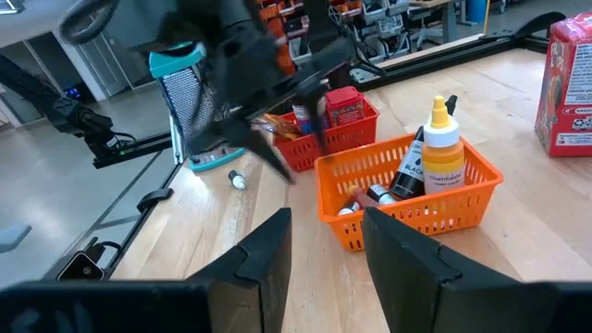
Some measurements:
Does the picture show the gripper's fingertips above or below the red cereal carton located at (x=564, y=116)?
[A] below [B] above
A
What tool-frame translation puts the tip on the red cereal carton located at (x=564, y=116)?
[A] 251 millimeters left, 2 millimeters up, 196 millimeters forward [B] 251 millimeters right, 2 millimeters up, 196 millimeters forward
B
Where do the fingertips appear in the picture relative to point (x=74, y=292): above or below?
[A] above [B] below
A
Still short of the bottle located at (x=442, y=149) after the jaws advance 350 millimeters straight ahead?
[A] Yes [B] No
B
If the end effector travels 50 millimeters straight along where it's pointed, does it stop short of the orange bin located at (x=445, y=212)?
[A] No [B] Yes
B
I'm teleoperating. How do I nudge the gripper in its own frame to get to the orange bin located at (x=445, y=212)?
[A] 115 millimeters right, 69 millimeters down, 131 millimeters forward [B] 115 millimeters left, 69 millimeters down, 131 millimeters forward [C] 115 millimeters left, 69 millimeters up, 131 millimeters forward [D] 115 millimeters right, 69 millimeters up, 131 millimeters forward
A
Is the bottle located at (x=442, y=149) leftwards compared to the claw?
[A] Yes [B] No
B
